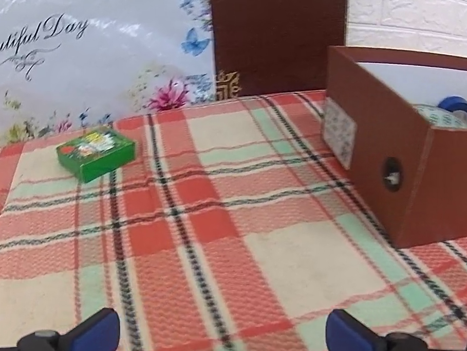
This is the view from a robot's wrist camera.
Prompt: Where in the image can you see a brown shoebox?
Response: (464, 161)

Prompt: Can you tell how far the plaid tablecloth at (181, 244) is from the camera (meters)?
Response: 0.277 m

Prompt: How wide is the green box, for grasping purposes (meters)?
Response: 0.070 m

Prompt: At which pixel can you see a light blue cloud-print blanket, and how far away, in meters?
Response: Light blue cloud-print blanket not visible

